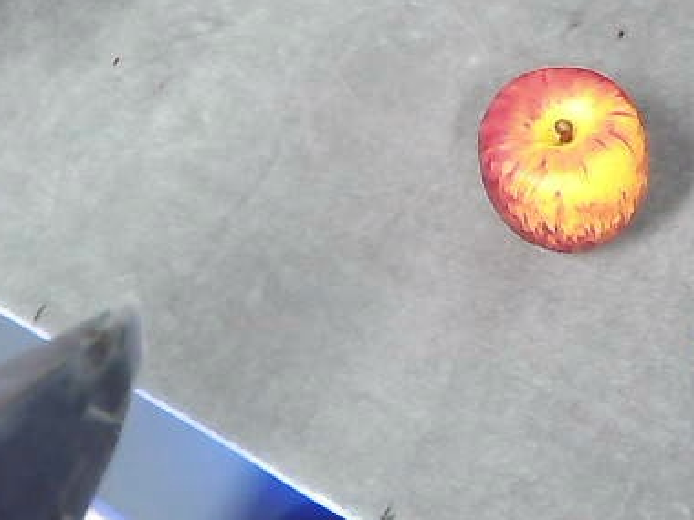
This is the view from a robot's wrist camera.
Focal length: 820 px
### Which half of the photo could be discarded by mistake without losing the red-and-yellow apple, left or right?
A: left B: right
A: left

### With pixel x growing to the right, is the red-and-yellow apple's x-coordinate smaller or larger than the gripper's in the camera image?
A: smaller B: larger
B: larger

